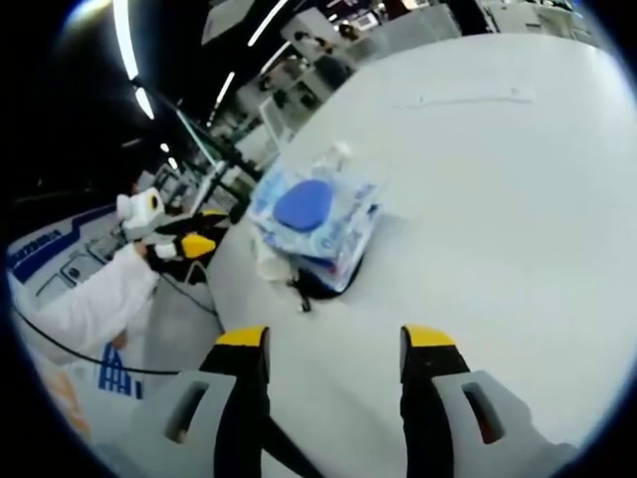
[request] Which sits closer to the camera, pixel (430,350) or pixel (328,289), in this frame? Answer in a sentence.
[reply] For pixel (430,350) versus pixel (328,289), closer to the camera is pixel (430,350).
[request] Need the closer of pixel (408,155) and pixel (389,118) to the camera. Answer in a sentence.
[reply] Of pixel (408,155) and pixel (389,118), nearest the camera position is pixel (408,155).
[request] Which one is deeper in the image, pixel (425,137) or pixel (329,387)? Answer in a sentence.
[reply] Out of pixel (329,387) and pixel (425,137), the one further from the camera is pixel (425,137).
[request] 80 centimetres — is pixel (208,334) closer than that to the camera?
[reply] yes
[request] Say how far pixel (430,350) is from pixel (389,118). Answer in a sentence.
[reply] The segment joining pixel (430,350) and pixel (389,118) has a length of 41.8 centimetres.
